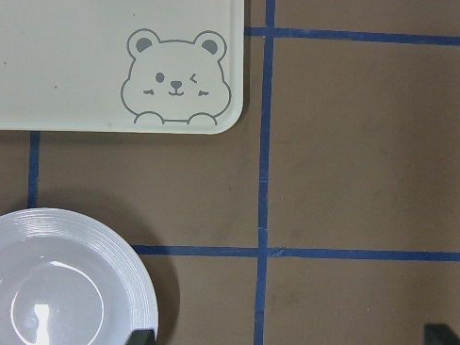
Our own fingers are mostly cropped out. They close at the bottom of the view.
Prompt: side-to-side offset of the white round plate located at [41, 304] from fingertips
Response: Left by 24 cm.

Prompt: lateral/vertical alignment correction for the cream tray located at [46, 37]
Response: Left by 23 cm, up by 17 cm.

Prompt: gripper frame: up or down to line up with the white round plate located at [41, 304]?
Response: Down.

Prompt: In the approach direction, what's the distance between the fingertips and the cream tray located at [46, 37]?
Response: About 32 cm.

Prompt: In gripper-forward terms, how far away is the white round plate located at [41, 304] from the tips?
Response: About 29 cm.

